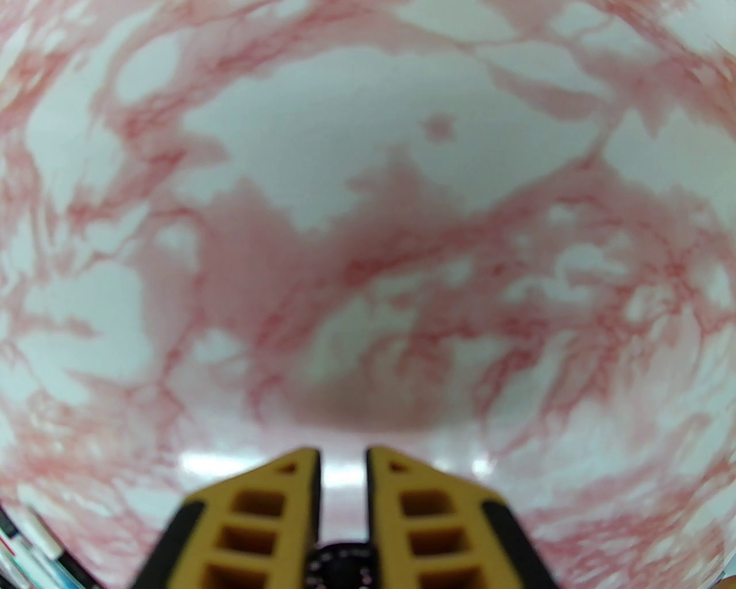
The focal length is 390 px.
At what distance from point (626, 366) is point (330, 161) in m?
0.122

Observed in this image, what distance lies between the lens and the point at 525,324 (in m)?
0.106

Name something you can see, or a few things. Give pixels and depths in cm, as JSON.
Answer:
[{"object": "black cap", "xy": [342, 565], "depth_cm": 6.6}]

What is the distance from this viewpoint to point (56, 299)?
119 mm

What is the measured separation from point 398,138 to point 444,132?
14 millimetres

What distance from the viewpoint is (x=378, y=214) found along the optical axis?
0.350 ft

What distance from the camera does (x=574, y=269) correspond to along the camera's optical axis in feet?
0.339

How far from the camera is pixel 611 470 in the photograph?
0.351ft

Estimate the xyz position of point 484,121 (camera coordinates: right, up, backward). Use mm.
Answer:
(41, 46, -102)

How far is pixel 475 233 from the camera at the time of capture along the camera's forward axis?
0.105 meters

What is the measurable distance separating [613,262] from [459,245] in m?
0.056

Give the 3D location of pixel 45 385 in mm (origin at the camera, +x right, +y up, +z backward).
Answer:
(-134, -48, -123)

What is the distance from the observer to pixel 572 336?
105 millimetres

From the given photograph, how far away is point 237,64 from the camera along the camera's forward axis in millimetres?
106

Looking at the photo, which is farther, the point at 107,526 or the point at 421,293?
the point at 107,526

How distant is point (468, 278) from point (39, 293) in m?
0.163
